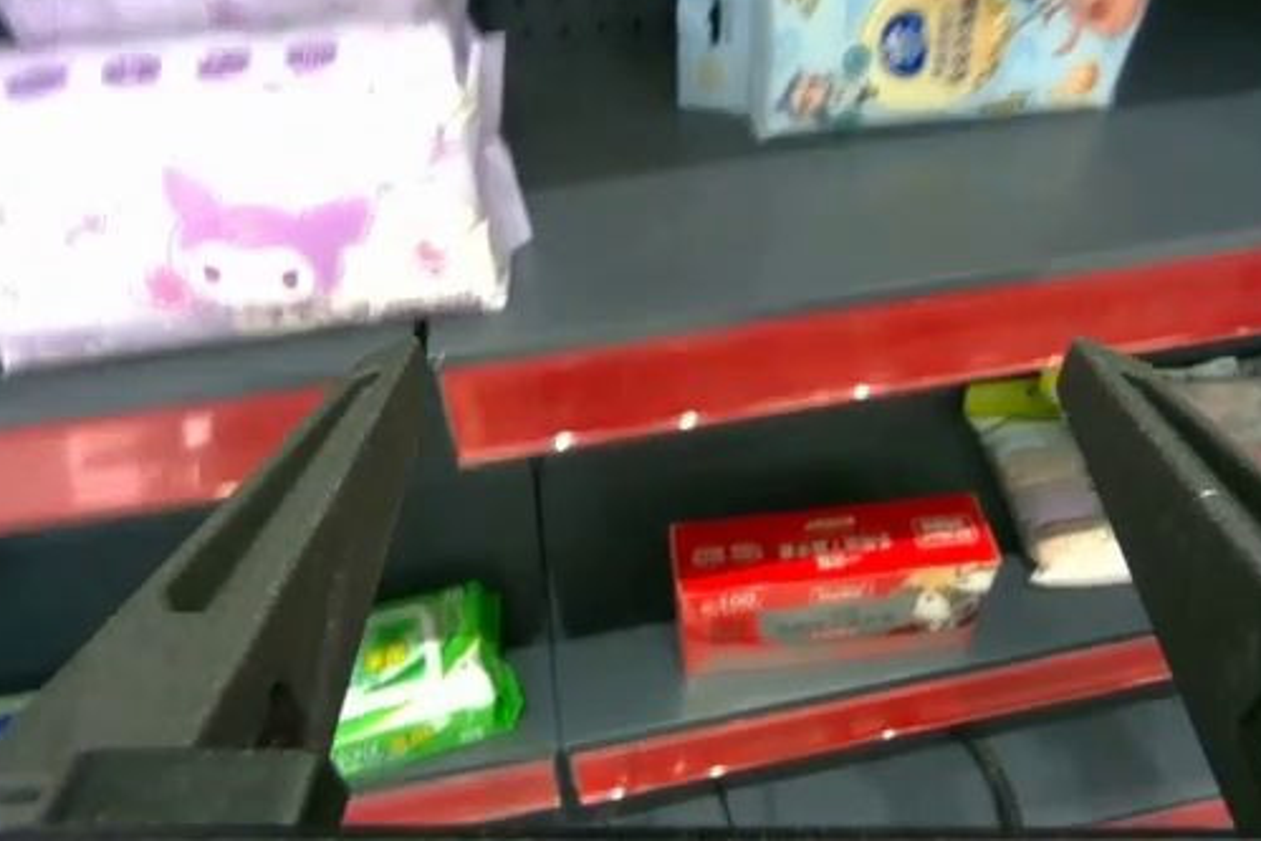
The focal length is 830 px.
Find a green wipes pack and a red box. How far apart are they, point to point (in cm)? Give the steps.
Green wipes pack: at (430, 698), depth ≈ 61.6 cm
Red box: at (852, 579), depth ≈ 59.7 cm
Offset across the image ≈ 32.5 cm
Depth offset = 61.6 − 59.7 = 1.9 cm
Distance = √(offset across the image² + depth offset²) = √(32.5² + 1.9²) = 32.6 cm
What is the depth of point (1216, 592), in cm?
8.9
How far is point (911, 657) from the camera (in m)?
0.674
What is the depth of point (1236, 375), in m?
0.843
